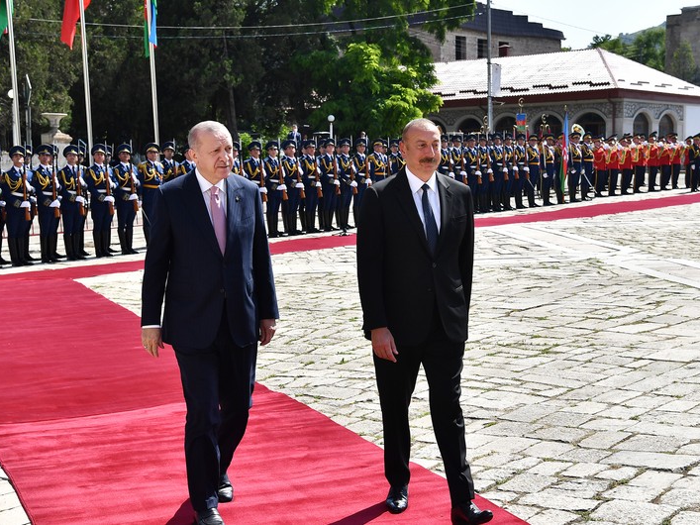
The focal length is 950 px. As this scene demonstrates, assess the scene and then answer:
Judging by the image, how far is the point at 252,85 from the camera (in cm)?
3811

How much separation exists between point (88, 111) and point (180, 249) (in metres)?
22.1

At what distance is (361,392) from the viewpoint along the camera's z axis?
6.73 meters

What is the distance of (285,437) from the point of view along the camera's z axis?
5.73 m

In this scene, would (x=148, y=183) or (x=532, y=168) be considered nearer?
(x=148, y=183)

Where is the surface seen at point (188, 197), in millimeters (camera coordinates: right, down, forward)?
(-761, -306, 4463)

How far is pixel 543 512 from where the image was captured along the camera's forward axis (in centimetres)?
443

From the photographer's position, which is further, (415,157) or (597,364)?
(597,364)

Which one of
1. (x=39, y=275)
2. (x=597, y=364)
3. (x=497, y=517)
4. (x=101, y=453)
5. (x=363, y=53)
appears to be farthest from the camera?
(x=363, y=53)

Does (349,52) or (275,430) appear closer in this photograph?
(275,430)

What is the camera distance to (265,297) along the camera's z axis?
4.67m

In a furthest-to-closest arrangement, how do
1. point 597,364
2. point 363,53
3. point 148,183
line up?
point 363,53 > point 148,183 > point 597,364

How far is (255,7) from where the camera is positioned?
39.1 m

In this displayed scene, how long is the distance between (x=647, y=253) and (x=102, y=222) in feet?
29.1

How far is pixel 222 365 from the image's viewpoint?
4.53 meters

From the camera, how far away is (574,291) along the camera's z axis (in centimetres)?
1086

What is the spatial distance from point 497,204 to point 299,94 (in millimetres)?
17428

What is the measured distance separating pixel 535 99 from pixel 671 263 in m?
30.4

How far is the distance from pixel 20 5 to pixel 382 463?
3871 centimetres

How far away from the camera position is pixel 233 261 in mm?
4475

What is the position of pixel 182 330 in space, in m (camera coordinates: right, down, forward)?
(-0.77, 0.31, 4.38)

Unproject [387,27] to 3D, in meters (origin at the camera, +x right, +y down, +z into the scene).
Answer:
(1.52, -9.52, 38.35)

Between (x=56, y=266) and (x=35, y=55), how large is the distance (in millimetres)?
26319
